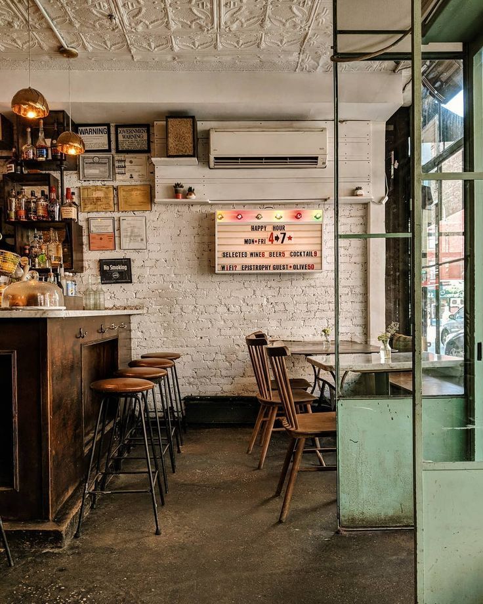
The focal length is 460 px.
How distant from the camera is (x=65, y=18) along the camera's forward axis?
3760 millimetres

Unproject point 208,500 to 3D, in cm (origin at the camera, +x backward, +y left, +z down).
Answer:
(-289, 21, 124)

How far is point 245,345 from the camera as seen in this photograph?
16.6 feet

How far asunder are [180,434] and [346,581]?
7.82 ft

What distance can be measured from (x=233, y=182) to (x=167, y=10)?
1719 mm

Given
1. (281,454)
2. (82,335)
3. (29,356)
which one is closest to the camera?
(29,356)

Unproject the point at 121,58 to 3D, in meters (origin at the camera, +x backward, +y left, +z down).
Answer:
(-4.39, 1.14, -2.32)

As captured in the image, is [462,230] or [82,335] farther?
[82,335]

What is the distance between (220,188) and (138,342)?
188 cm

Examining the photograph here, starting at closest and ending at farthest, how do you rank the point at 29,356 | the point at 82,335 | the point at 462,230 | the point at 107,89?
the point at 462,230, the point at 29,356, the point at 82,335, the point at 107,89

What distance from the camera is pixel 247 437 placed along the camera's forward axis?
4.34 meters

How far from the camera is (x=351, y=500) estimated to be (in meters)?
2.46

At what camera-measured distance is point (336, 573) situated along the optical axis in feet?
6.77

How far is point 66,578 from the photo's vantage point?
204cm

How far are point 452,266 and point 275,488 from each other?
78.7 inches

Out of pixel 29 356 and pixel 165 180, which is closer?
pixel 29 356

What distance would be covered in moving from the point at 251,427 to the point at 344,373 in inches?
93.7

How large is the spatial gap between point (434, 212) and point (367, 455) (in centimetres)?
137

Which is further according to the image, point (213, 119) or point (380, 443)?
point (213, 119)

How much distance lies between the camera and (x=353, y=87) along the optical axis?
3965 millimetres

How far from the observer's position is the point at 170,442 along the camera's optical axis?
10.8ft

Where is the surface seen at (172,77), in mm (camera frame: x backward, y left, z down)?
(-4566, 684, -2221)

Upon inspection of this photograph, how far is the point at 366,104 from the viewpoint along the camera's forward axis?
4.60m
